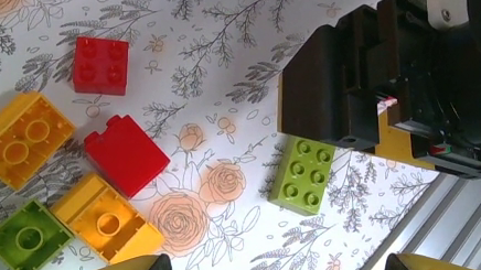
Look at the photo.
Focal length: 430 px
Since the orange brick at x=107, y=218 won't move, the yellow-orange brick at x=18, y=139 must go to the right in the image to meet it.
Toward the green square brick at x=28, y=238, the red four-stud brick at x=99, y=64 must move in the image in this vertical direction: down.
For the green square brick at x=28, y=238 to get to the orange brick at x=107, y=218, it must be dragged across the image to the right.
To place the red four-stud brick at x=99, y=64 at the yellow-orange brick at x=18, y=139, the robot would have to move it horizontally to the left in the image.
